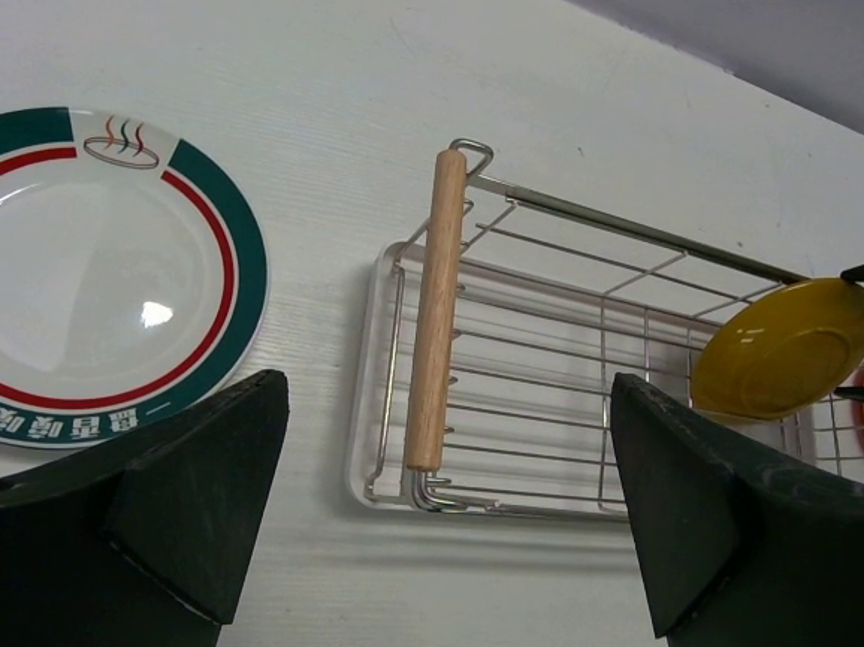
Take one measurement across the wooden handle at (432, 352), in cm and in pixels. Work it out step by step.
Physical size ~ 14.3 cm
Opposite edges: (421, 471), (451, 150)
Apparent size = sqrt((451 - 421)**2 + (471 - 150)**2) = 322 px
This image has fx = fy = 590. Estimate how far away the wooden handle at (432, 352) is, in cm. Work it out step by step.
Depth = focal length * physical size / apparent size = 590 * 14.3 / 322 = 26.2 cm
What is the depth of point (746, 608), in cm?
7.6
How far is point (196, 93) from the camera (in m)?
0.409
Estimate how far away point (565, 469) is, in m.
0.450
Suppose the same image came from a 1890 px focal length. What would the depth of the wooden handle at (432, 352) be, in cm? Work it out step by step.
Depth = focal length * physical size / apparent size = 1890 * 14.3 / 322 = 83.9 cm
